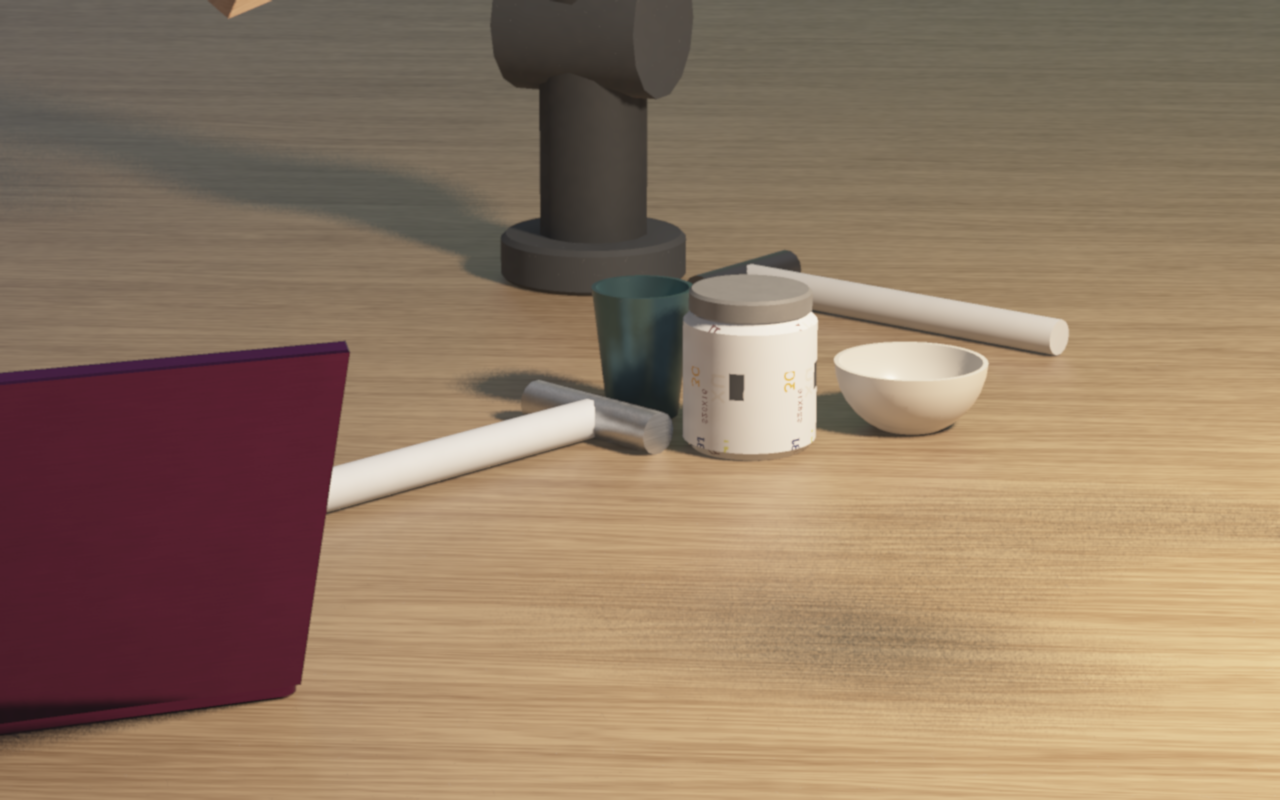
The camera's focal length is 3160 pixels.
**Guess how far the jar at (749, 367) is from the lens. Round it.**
1.9 m

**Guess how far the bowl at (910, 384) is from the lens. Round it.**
2.0 m

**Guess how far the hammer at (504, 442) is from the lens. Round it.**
1.9 m

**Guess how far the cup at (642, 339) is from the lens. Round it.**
2.0 m

